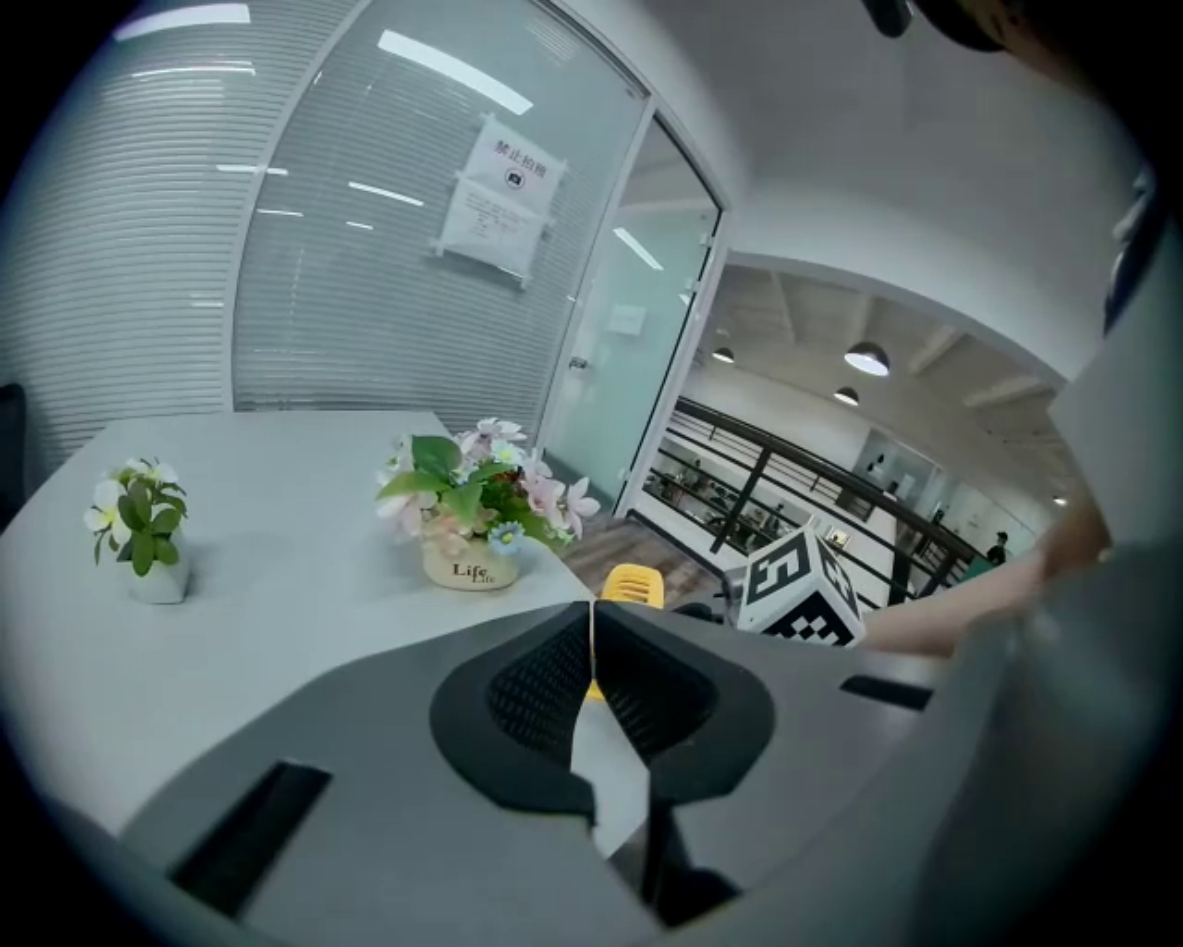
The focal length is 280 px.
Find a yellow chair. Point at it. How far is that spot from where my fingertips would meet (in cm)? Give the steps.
Where the fingertips would meet: pixel (607, 597), depth ≈ 11.0 cm
Yellow chair: pixel (633, 587), depth ≈ 20.2 cm
Forward = object depth − fingertip depth = 20.2 − 11.0 = 9.2 cm
Right of the fingertips ≈ 2.6 cm
Down from the fingertips ≈ 3.7 cm
Straight-line distance = √(forward² + right² + down²) = √(9.2² + 2.6² + 3.7²) = 10.3 cm
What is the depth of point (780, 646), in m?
0.062
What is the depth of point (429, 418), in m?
0.762
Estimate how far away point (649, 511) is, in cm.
219.2
